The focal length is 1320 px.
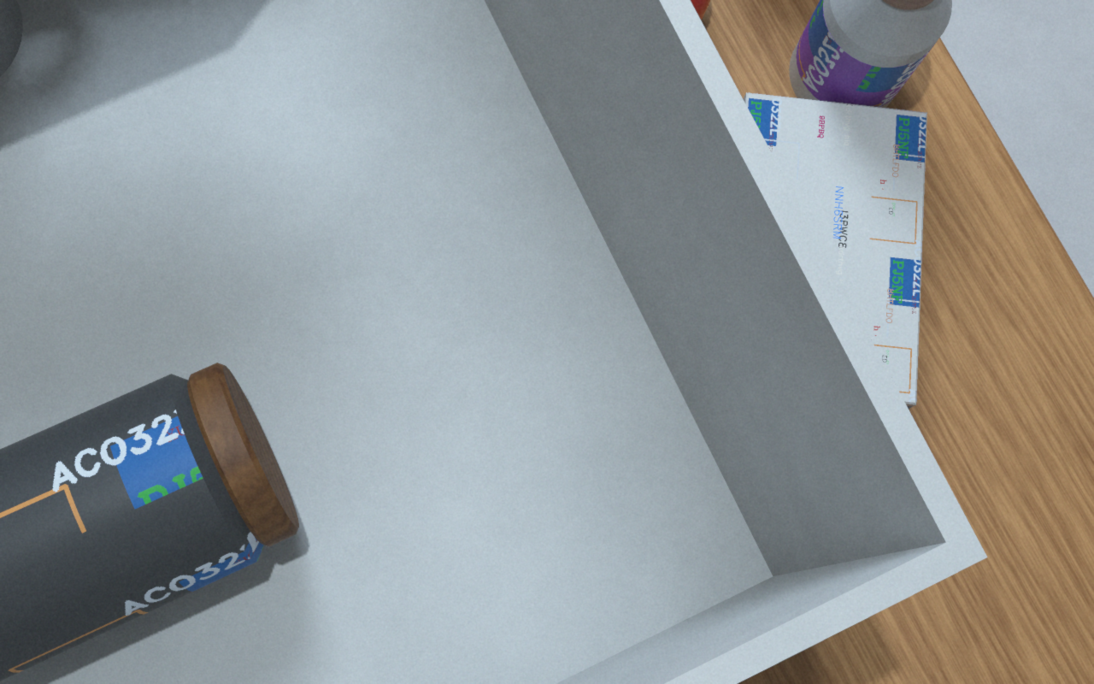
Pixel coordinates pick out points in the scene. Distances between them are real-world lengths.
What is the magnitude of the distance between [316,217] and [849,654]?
300 mm

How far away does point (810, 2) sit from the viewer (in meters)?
0.62

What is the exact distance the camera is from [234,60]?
1.977 feet

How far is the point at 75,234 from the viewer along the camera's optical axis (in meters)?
0.58

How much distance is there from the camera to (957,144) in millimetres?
613

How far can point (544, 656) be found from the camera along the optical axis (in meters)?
0.55

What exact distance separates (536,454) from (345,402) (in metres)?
0.09

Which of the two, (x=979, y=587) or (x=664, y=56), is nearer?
(x=664, y=56)

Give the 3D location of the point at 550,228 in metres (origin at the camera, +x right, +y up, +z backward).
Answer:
(0.002, 0.051, -0.592)

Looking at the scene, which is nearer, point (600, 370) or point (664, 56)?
point (664, 56)

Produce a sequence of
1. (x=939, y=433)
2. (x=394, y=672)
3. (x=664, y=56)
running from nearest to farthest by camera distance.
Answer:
(x=664, y=56)
(x=394, y=672)
(x=939, y=433)

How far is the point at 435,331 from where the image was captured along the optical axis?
57.9 centimetres

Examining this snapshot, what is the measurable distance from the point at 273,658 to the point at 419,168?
0.729 ft

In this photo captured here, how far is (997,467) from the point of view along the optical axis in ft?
1.91

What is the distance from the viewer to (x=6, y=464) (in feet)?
1.60

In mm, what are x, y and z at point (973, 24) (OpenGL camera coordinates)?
(452, 337, -1396)

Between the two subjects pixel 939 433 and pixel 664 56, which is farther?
pixel 939 433

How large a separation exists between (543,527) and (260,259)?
17.2cm

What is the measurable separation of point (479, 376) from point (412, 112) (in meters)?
0.13

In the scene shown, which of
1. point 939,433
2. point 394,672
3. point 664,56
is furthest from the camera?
point 939,433

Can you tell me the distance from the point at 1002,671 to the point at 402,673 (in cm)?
25.5

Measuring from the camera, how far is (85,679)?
541mm

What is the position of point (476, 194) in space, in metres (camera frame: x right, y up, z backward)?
(-0.032, 0.066, -0.594)
